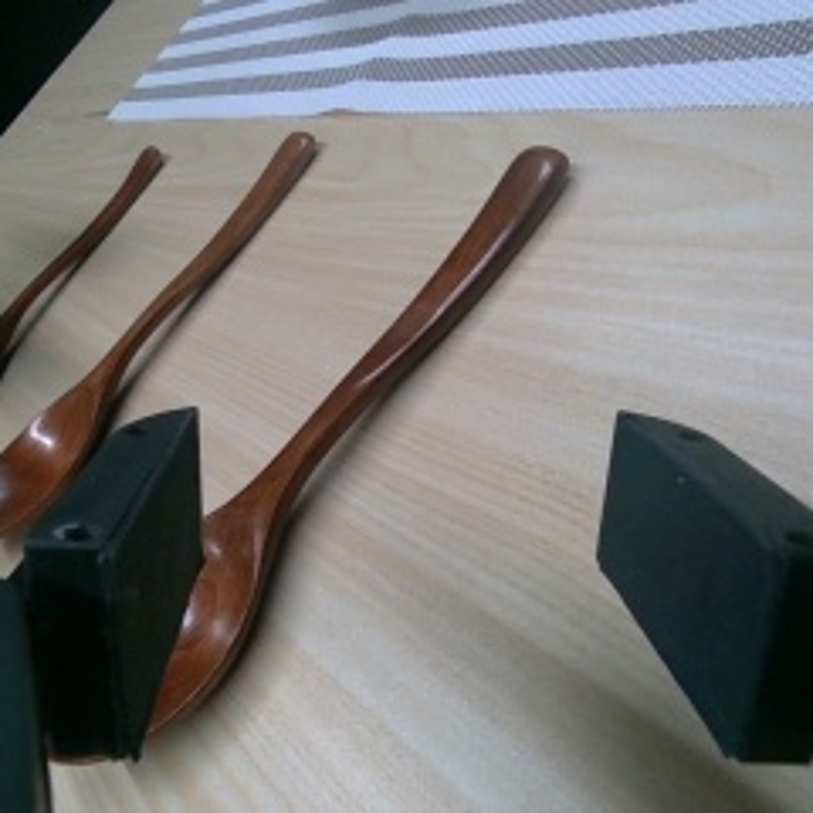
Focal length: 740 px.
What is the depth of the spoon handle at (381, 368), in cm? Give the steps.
Physical size ≈ 11.4 cm
Edges: (257, 520), (558, 154)
Size in the image = √((558 - 257)² + (520 - 154)²) = 474 px
Depth = focal length · physical size / size in the image = 740 · 11.4 / 474 = 17.8 cm
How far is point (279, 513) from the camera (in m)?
0.168
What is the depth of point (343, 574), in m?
0.159
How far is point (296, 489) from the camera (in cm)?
17.0
